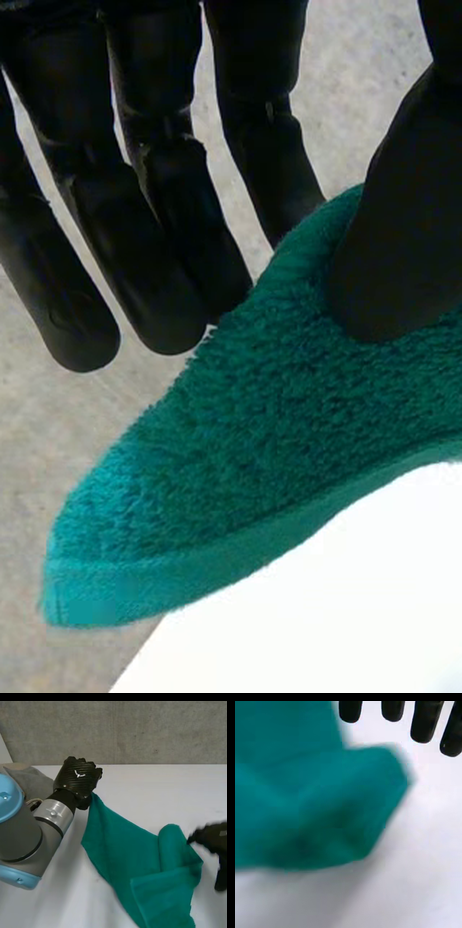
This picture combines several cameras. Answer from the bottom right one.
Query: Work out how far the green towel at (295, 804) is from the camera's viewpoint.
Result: Depth: 28.8 centimeters.
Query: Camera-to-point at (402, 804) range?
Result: Around 35.0 centimeters.
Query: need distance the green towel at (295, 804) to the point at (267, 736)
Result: Roughly 10.3 centimeters in a straight line.
